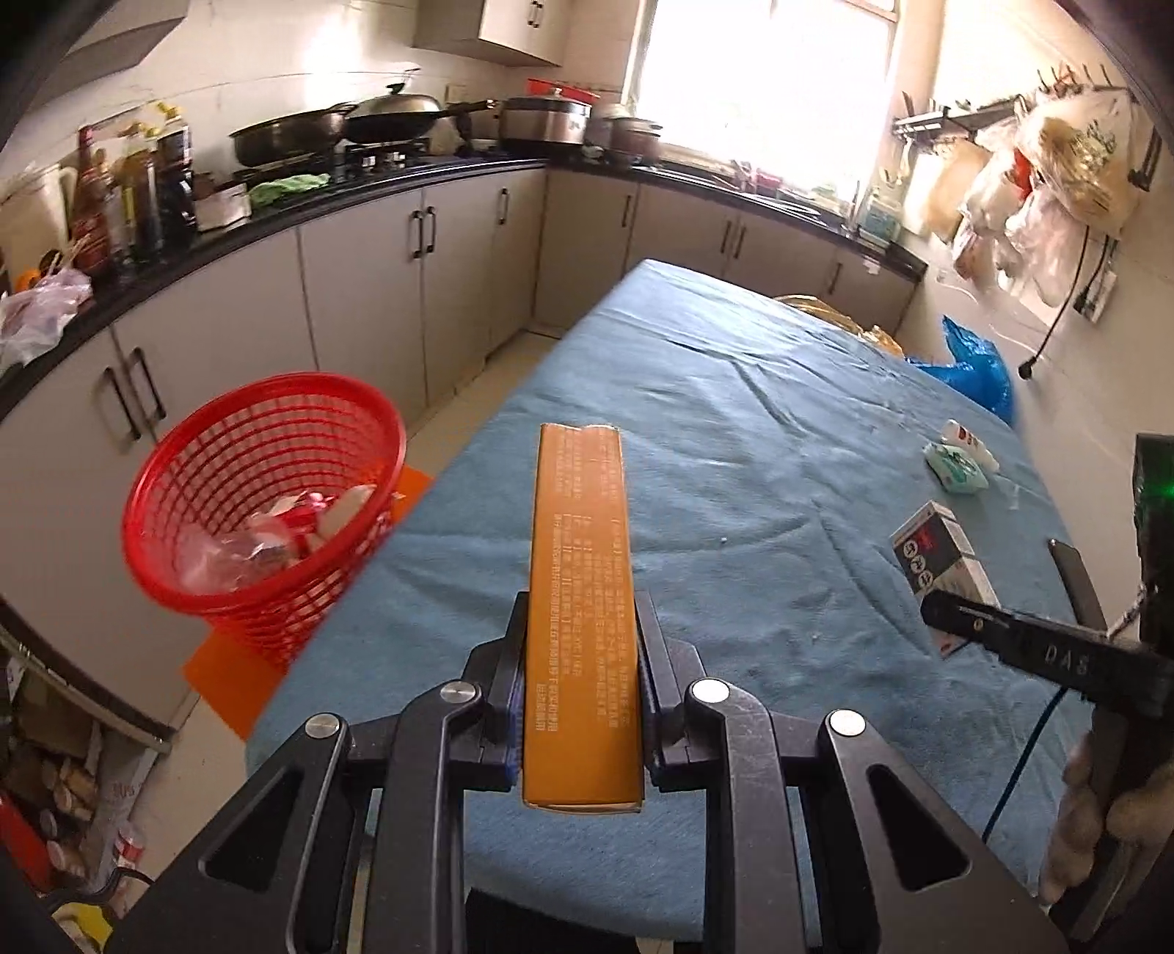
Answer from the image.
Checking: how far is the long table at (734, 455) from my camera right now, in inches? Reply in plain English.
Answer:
The estimated depth of the long table at (734, 455) from the camera is 11.9 in.
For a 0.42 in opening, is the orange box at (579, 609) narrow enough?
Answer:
no
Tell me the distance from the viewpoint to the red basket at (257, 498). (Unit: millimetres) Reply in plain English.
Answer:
The red basket at (257, 498) lies at roughly 309 mm from the camera.
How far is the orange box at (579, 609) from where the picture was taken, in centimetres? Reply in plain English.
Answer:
The orange box at (579, 609) appears at a camera distance of 9.6 cm.
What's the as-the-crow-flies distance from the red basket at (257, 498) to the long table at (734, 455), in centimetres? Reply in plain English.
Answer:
Taking depth into account, the red basket at (257, 498) and the long table at (734, 455) are 38.2 cm apart.
